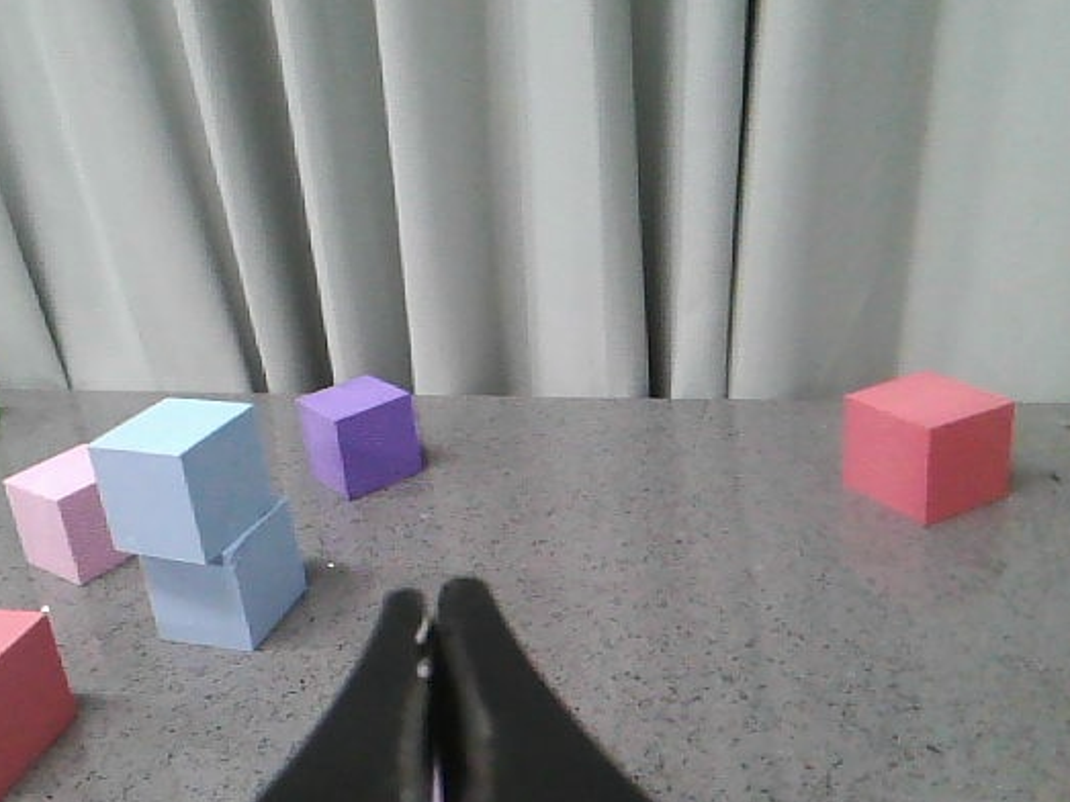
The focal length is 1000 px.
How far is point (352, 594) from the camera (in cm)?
56.6
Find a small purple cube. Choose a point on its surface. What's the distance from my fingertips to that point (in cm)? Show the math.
Where the fingertips would meet: pixel (453, 662), depth ≈ 11.7 cm
Small purple cube: pixel (359, 424), depth ≈ 66.5 cm
Ahead = object depth − fingertip depth = 66.5 − 11.7 = 54.8 cm
Right of the fingertips ≈ -4.8 cm
Down from the fingertips ≈ -0.6 cm
Distance = √(ahead² + right² + down²) = √(54.8² + (-4.8)² + (-0.6)²) = 55.0 cm
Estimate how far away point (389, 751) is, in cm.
7.9
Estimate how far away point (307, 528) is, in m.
0.65
